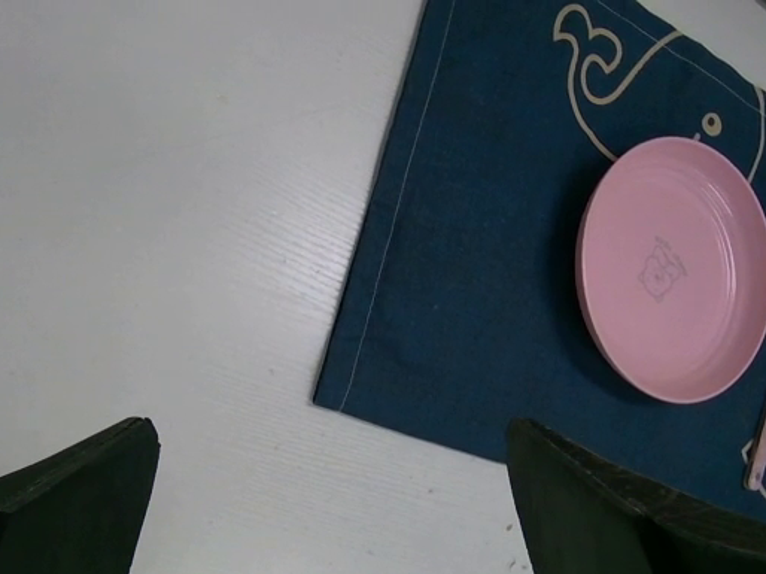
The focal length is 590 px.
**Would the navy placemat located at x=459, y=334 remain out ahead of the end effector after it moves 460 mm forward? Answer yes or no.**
no

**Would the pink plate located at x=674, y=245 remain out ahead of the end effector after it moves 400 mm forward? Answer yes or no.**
no

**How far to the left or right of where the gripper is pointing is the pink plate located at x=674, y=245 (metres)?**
0.261 m to the right

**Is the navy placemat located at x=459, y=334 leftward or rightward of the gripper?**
right

